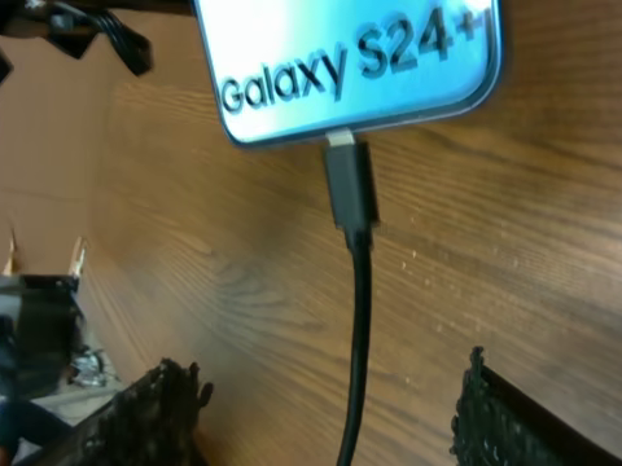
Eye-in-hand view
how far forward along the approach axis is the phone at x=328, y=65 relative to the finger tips 2.0 cm.
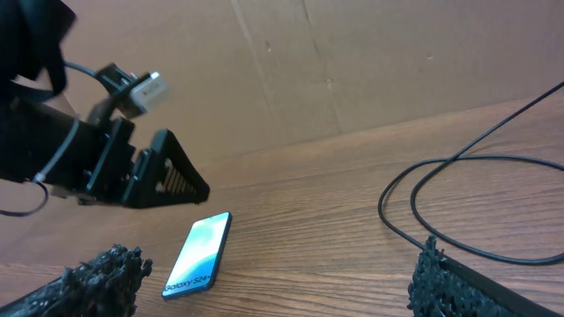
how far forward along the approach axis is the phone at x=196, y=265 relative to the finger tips 23.2 cm.
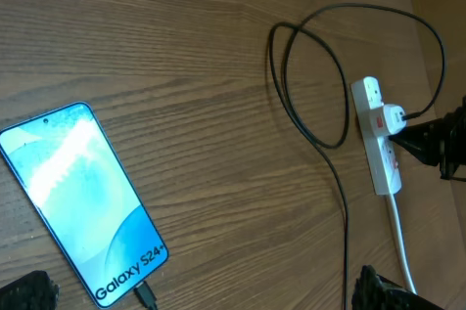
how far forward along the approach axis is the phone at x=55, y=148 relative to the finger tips 16.0 cm.
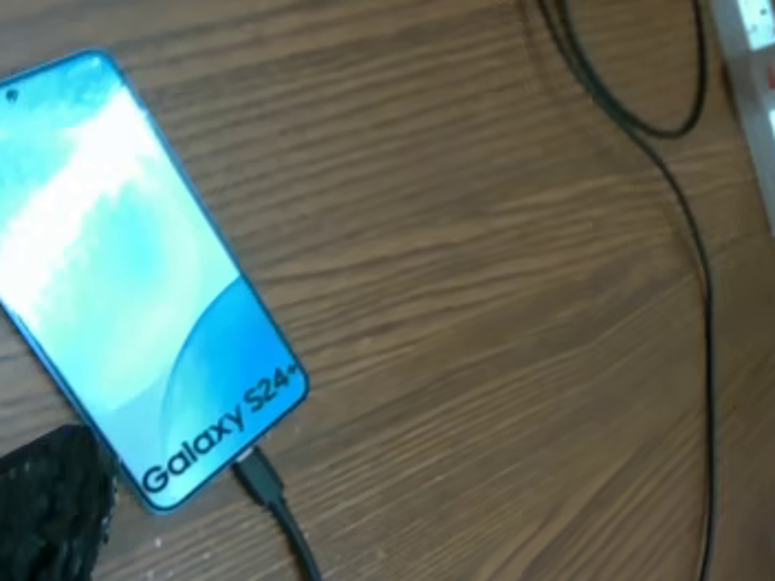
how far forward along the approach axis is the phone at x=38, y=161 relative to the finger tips 15.6 cm.
